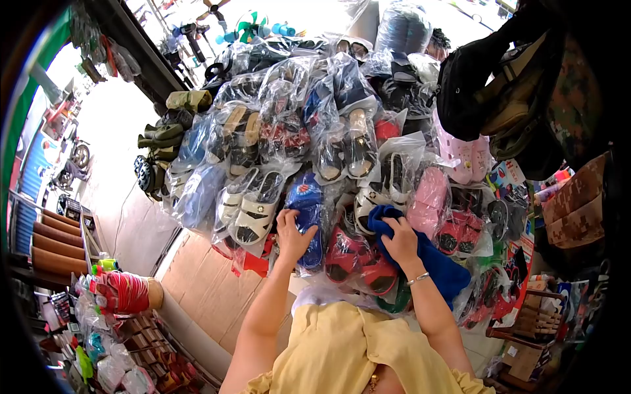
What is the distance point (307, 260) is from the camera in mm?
505

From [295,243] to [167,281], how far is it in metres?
1.645

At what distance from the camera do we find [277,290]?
0.403m

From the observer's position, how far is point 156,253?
1.435 metres

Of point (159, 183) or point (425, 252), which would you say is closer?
point (425, 252)

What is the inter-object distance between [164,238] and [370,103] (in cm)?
189.7

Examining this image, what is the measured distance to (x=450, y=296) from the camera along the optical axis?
1.446ft

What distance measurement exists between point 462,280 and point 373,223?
34.3cm

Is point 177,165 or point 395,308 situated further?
point 177,165

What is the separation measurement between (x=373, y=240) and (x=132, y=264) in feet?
7.158

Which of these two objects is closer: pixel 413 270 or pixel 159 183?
pixel 413 270

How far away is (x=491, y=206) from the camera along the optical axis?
0.471 meters

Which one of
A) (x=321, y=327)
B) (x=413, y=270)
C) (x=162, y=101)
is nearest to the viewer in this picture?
(x=321, y=327)

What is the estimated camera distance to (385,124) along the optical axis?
56.9 centimetres

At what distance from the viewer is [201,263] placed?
1430 mm

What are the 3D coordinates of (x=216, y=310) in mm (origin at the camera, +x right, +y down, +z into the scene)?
(-700, 841, 1229)

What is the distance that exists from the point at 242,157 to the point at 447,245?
2.224 ft

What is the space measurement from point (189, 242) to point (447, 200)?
5.772 feet

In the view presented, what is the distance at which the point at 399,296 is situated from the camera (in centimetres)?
45.4

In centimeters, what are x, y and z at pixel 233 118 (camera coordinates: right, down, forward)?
(-26.8, -28.2, 63.2)

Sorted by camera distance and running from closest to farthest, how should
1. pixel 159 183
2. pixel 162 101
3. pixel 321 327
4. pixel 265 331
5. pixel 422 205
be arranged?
1. pixel 321 327
2. pixel 265 331
3. pixel 422 205
4. pixel 159 183
5. pixel 162 101

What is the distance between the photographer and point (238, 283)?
1.316 metres

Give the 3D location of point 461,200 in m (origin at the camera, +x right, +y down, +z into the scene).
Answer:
(0.462, 0.005, 0.486)
